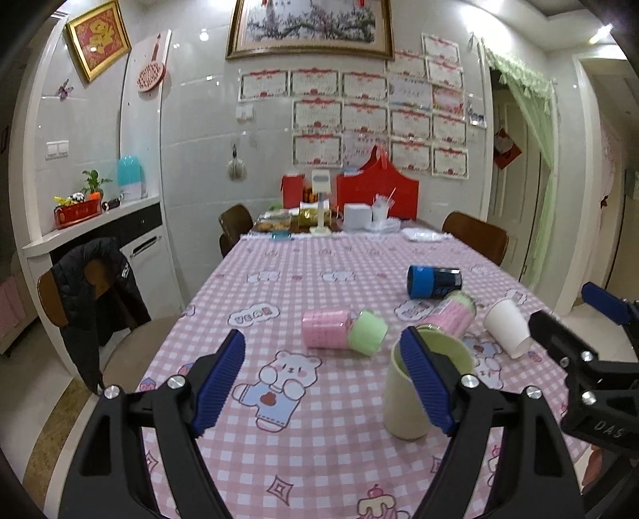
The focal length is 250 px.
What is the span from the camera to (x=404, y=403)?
18.0 cm

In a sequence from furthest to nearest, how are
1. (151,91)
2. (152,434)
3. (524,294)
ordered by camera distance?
(151,91)
(524,294)
(152,434)

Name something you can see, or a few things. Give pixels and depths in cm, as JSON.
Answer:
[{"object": "cup", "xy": [403, 404], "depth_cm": 18.3}]

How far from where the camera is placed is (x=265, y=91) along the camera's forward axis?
109.2 cm

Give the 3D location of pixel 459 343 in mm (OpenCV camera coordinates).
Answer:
(135, 74, 206)

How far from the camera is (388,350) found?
13.79 inches

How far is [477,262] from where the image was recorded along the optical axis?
0.671 m

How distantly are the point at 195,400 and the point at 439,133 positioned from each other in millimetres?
1631

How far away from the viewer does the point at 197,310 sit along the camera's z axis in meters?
0.428

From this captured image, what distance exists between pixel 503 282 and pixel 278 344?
599 mm

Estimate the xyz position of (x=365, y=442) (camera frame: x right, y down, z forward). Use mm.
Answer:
(46, 186, 211)

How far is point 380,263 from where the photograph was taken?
667 millimetres

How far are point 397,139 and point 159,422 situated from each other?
150.7 cm

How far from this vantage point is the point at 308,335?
33.3 cm

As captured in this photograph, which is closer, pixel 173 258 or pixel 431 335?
pixel 431 335

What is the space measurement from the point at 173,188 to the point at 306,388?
1.480 meters

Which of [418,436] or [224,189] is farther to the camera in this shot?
[224,189]

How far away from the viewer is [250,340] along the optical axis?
36.6 cm
